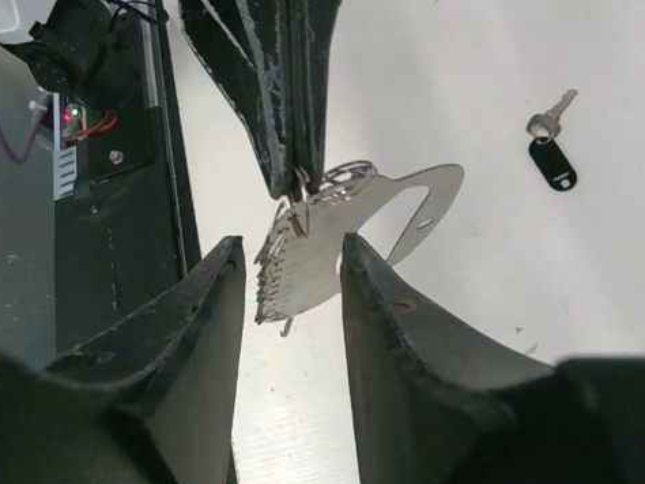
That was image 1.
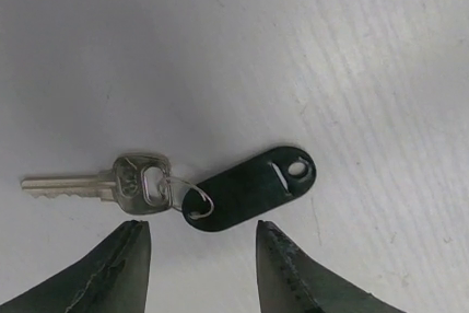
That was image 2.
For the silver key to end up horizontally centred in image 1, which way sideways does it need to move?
left
